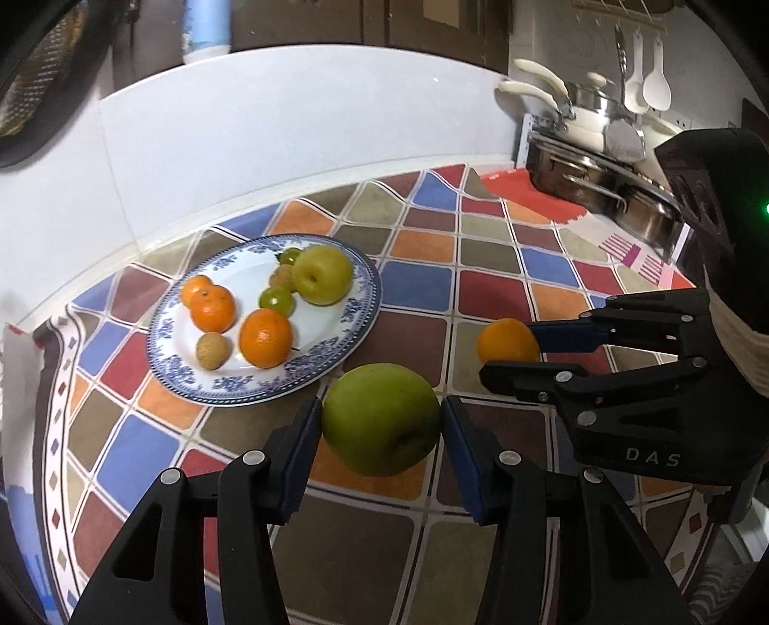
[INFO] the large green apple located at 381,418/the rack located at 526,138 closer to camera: the large green apple
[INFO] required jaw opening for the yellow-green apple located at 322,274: 5 cm
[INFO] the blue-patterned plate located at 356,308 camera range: 23 cm
